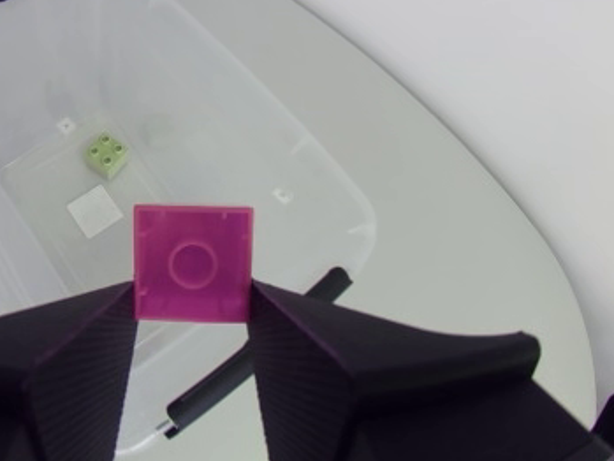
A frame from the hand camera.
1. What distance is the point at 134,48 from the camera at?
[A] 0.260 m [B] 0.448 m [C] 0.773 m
A
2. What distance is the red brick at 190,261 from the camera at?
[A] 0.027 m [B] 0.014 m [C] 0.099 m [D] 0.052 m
C
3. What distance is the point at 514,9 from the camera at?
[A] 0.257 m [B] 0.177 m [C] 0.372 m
C
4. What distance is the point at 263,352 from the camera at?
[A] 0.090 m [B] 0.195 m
A
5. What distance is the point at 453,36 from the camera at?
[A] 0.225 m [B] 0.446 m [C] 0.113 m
B
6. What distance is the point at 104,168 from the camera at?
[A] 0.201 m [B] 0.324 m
B
